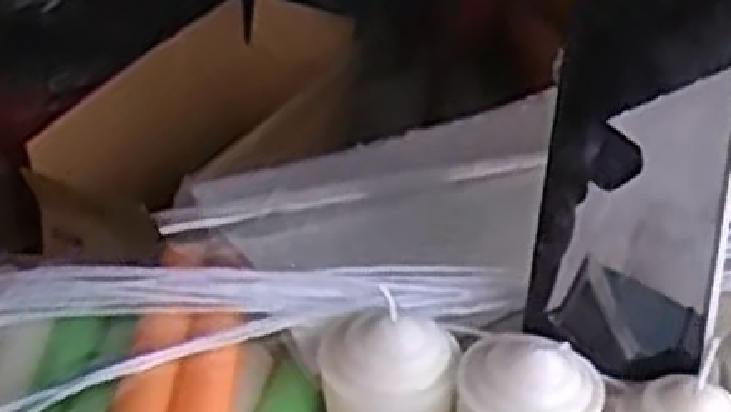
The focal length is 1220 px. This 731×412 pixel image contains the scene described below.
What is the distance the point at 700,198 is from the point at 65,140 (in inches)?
44.25

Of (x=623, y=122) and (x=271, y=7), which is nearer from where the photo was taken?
(x=623, y=122)

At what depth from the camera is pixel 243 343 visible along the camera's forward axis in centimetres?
52.2

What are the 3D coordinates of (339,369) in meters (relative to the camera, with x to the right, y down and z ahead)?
(-0.010, 0.066, 0.497)

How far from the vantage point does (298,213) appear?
0.58m

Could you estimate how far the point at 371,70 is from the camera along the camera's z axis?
1.77 metres

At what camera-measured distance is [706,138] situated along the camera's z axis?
501mm

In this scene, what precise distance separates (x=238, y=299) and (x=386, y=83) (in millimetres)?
1297

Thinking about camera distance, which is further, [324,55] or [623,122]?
[324,55]

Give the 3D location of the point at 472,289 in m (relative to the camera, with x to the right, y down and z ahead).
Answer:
(0.047, 0.037, 0.539)

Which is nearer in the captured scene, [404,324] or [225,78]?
[404,324]

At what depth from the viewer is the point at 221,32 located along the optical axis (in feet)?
5.47

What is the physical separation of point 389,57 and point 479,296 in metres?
1.25

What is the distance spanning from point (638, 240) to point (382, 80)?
4.285ft

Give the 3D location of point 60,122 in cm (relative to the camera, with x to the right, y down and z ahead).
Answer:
(-36.4, -10.2, 150.5)

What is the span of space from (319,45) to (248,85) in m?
0.11

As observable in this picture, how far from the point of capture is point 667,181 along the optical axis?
0.51 m

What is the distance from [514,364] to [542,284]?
55mm

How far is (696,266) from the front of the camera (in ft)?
1.68

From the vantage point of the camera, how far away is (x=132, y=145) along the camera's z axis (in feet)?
5.30

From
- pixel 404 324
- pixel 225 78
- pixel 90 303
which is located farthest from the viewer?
pixel 225 78

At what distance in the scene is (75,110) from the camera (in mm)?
1494

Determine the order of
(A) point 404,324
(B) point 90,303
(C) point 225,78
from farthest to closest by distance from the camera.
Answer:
(C) point 225,78 > (B) point 90,303 > (A) point 404,324
